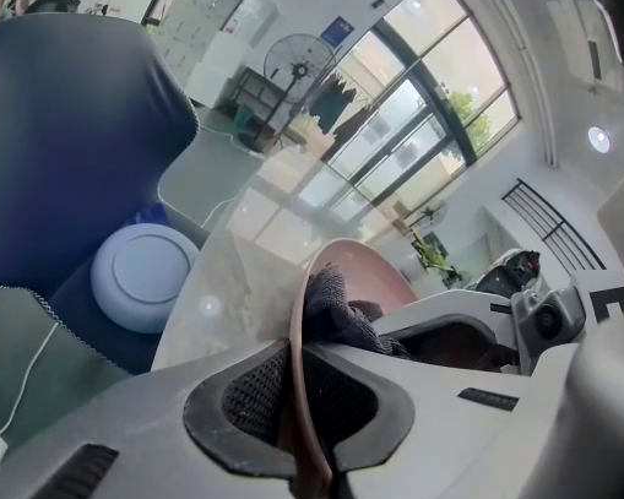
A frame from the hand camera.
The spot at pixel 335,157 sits 337.2 cm from the camera.
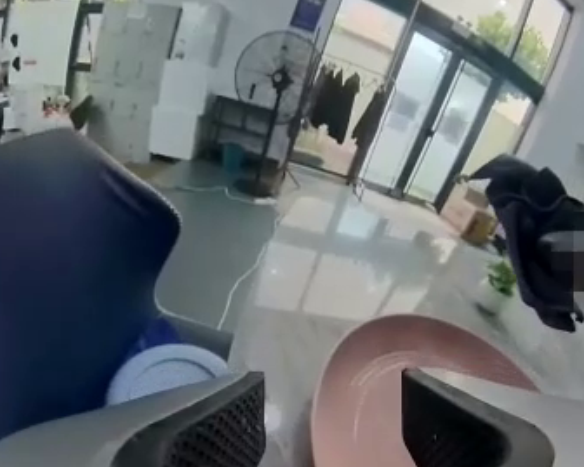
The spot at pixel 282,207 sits 232.0 cm from the camera.
